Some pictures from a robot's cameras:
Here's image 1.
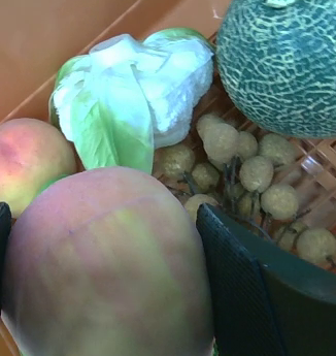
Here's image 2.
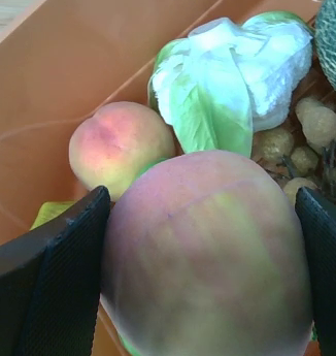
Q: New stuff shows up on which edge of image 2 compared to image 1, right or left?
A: Left.
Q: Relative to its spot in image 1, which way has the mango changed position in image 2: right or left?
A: Right.
